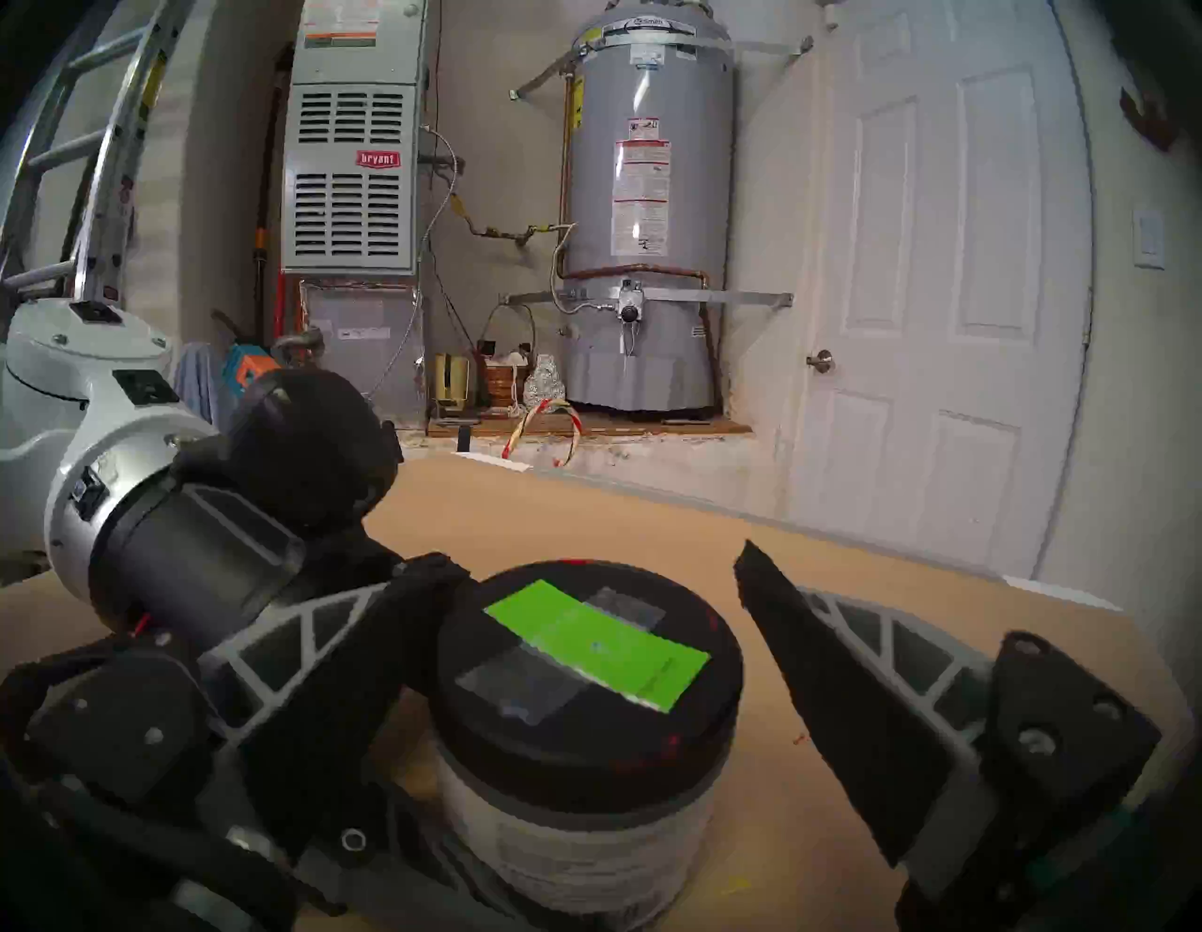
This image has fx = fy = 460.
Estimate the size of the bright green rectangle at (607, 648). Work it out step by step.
True size ~ 4.9 cm
Edge pixels: (499, 600), (688, 685)
Size in the image = sqrt((688 - 499)**2 + (685 - 600)**2) = 207 px
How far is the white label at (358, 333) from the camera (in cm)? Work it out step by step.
True size ~ 16.2 cm
Edge pixels: (337, 334), (390, 333)
Size in the image = sqrt((390 - 337)**2 + (334 - 333)**2) = 53 px
Depth = focal length * true size / size in the image = 460 * 16.2 / 53 = 140.6 cm
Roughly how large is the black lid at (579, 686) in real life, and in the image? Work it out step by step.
True size ~ 6.2 cm
Edge pixels: (437, 667), (736, 707)
Size in the image = sqrt((736 - 437)**2 + (707 - 667)**2) = 302 px
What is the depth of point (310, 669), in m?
0.067
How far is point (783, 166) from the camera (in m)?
1.443
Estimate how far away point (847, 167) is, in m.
1.218
